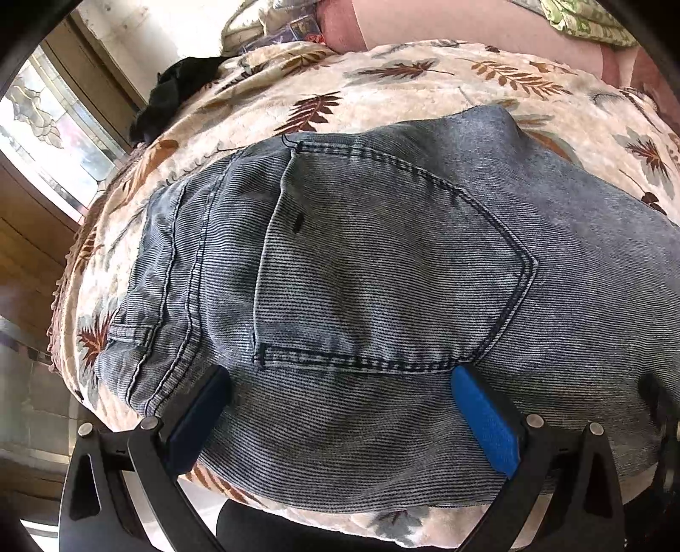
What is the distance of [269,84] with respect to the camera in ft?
1.12

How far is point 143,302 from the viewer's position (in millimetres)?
132

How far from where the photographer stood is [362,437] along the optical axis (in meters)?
0.08

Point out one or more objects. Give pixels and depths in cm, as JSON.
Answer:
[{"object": "bed", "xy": [404, 88], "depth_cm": 22.6}]

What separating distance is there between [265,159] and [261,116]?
217 millimetres

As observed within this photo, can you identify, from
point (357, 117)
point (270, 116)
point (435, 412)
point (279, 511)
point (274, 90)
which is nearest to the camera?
point (435, 412)

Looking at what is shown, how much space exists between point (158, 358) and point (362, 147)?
15.5cm

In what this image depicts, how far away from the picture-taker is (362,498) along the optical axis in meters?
0.08

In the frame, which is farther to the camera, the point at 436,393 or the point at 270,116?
the point at 270,116

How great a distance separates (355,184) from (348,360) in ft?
0.26

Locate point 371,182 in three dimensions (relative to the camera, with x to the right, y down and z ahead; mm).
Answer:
(16, -52, 116)

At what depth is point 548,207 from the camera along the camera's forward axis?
109 mm

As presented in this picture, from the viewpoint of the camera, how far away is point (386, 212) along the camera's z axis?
0.11 meters

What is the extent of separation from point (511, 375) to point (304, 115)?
0.987ft

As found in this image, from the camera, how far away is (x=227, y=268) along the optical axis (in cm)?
10.3

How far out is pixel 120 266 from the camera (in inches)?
8.50

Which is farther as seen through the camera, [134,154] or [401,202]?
[134,154]

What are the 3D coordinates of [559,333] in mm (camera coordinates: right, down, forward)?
(100, 19, 86)
